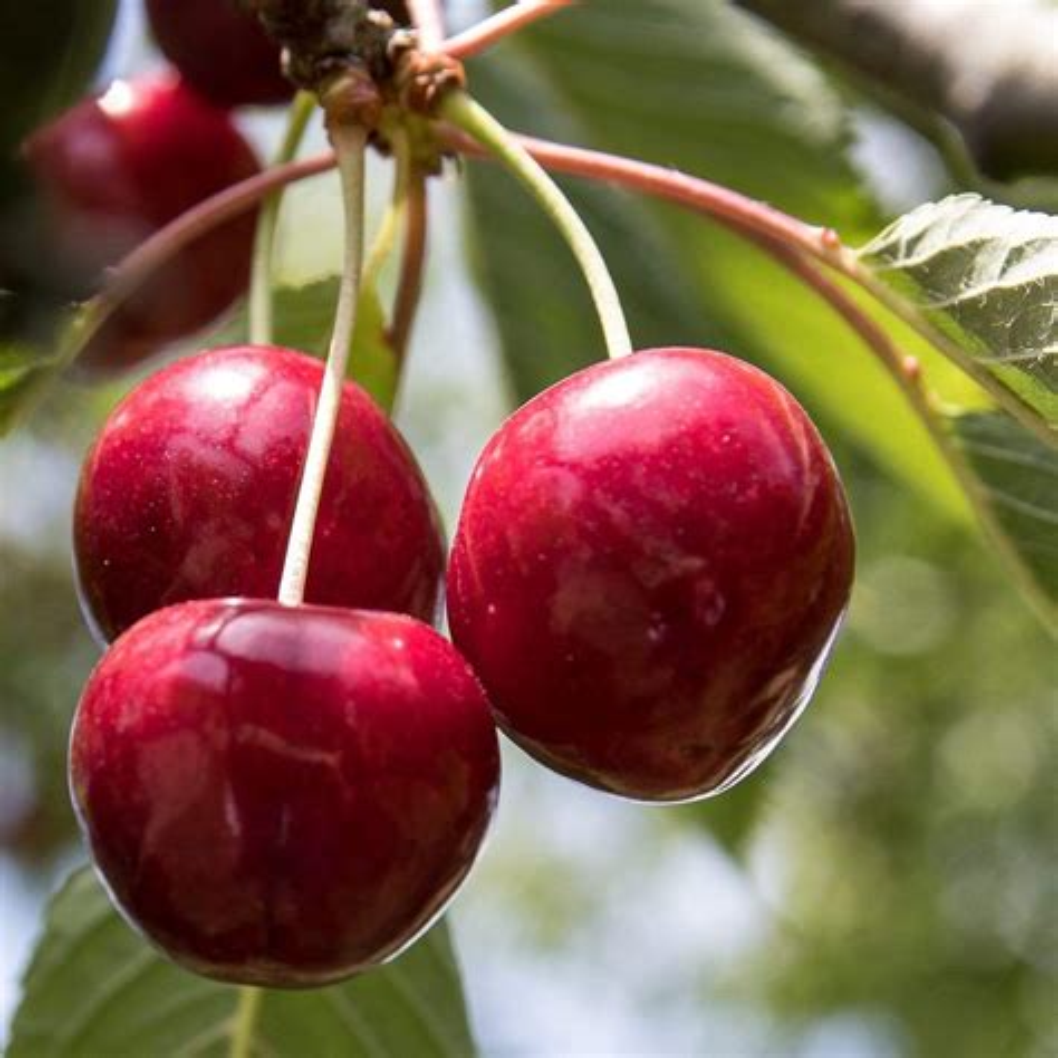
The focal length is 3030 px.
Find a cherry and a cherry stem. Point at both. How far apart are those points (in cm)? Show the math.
Cherry: at (650, 572), depth ~ 16.4 cm
Cherry stem: at (333, 364), depth ~ 17.7 cm
Offset across the image ~ 2.2 cm
Depth offset = 17.7 - 16.4 = 1.3 cm
Straight-line distance = sqrt(offset across the image**2 + depth offset**2) = sqrt(2.2**2 + 1.3**2) = 2.6 cm
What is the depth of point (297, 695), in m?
0.160
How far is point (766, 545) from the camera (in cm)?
16.5
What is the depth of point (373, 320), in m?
0.215
